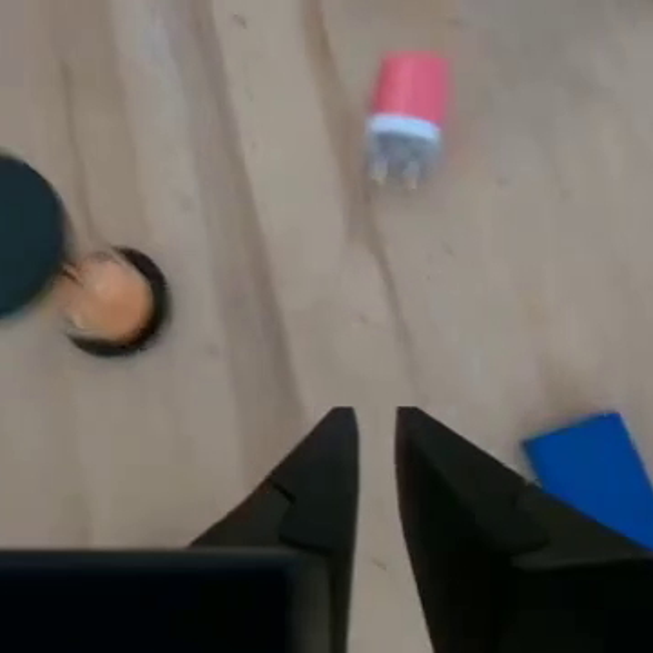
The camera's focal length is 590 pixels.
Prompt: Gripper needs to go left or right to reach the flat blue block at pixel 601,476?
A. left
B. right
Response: B. right

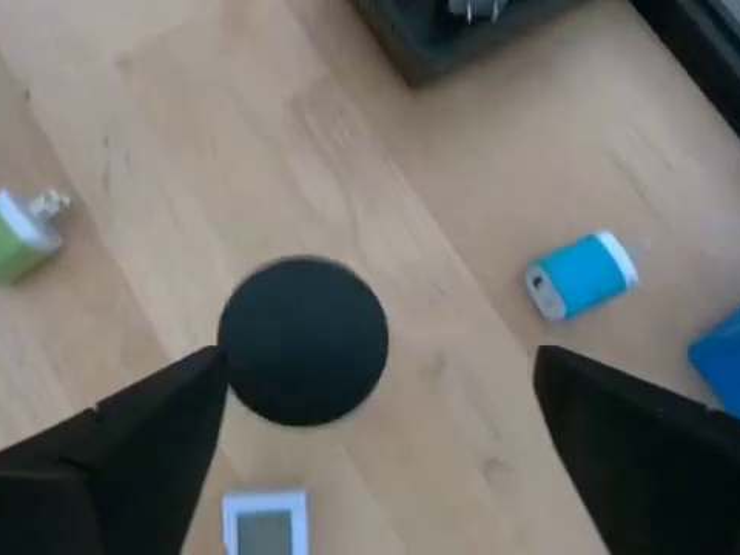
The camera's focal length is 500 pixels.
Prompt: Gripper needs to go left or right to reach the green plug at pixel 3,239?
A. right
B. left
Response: B. left

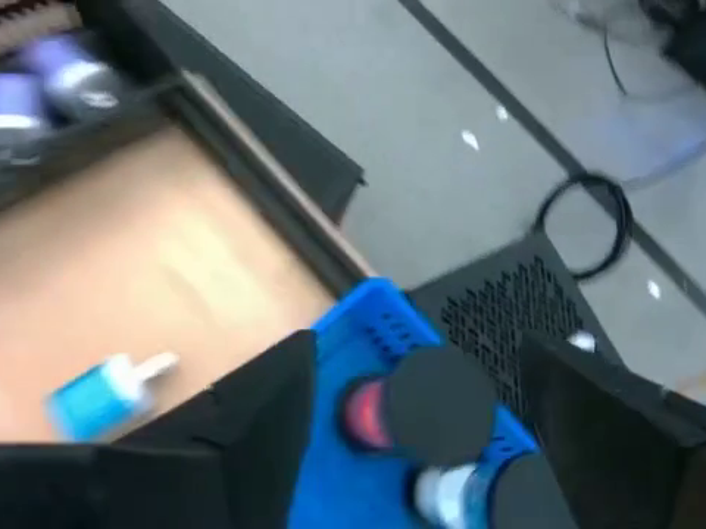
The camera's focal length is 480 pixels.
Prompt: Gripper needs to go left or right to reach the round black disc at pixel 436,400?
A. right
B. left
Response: A. right

